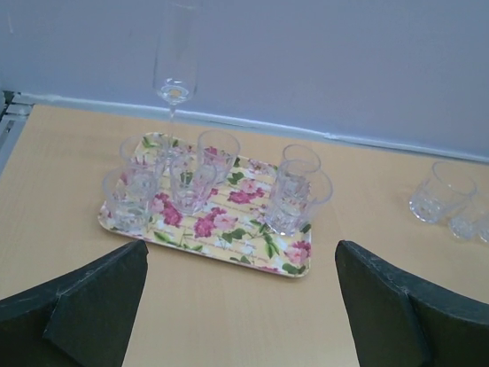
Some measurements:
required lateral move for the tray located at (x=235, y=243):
left
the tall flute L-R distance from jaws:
left 3.6 inches
